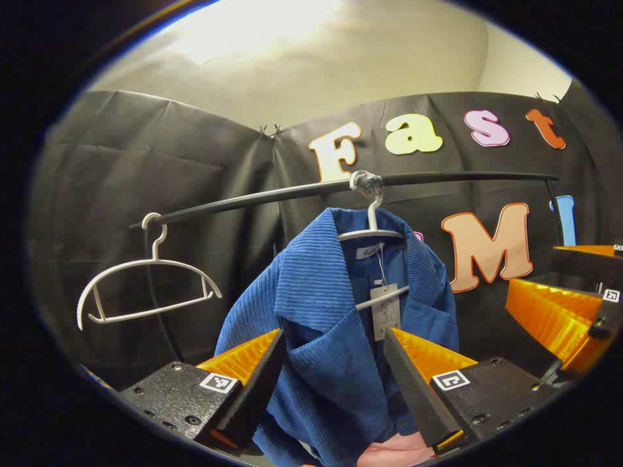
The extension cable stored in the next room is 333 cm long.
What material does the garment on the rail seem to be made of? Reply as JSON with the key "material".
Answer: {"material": "corduroy"}
Looking at this photo, is the blue corduroy jacket at 321,305 farther from the camera than the black rail at 451,176?
Answer: no
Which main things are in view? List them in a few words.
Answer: Jacket, hangers, rail, colourful letters, gripper jaws
distance camera the point at 433,207
Answer: 0.604 m
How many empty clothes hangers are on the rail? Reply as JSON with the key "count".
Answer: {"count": 1}
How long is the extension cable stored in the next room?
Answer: The extension cable is 333 cm long.
